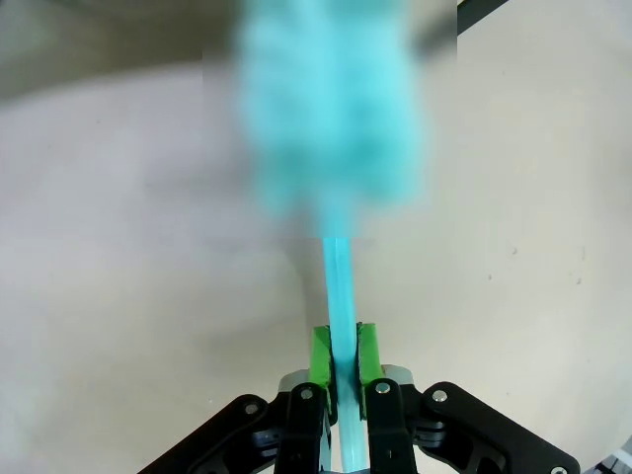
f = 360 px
Depth comparison between point (545,447) and point (471,341): which is farther? Return JSON.
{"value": "point (471,341)"}
So how far away from us is point (65,198) in this picture? Use cm. Roughly is fine. Return JSON.
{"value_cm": 17}
How far from point (28,179) is point (65,198)? Use cm. Roughly is fine. Return JSON.
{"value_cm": 3}
What's the spatial distance between point (545,447) and the teal duster at (331,110)? Use cm. Roughly is fine. Return JSON.
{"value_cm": 12}
I'd like the distance from the camera to the teal duster at (331,110). Use cm. Roughly is fine. Return JSON.
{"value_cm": 11}
